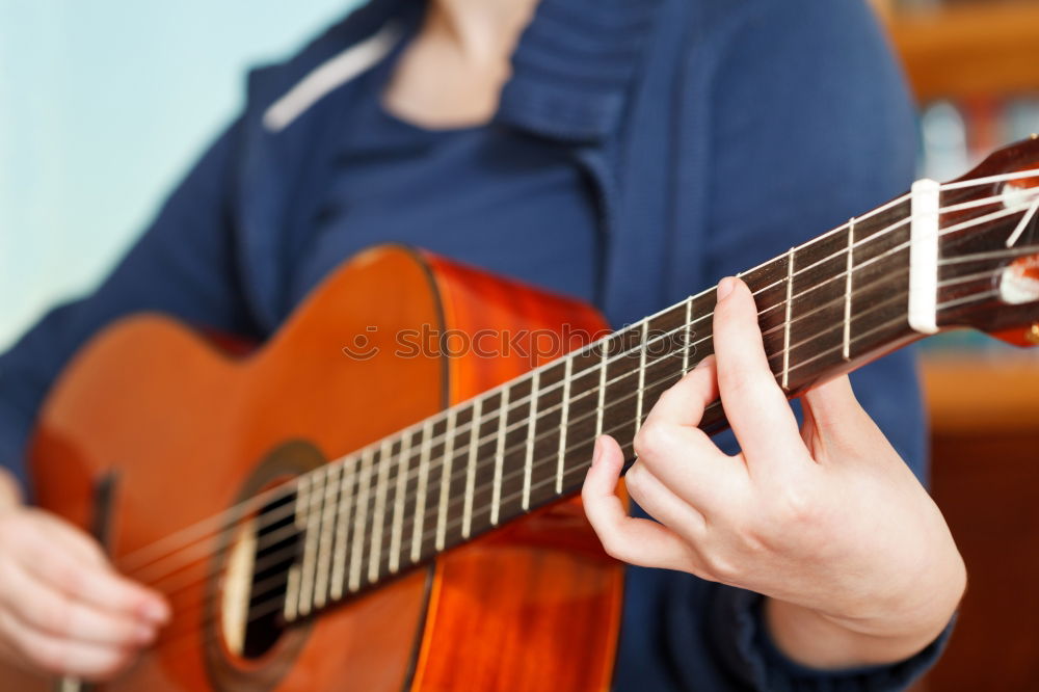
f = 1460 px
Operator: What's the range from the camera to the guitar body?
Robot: The depth is 0.737 m.
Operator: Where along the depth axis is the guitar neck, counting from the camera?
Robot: Roughly 0.568 m.
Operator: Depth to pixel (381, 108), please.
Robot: Estimated at 0.896 m.
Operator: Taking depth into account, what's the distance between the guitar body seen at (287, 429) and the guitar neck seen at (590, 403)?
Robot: ~0.224 m
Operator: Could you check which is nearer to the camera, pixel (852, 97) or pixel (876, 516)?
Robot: Pixel (876, 516) is closer.
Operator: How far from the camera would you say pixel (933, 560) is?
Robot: Roughly 0.517 m from the viewpoint.
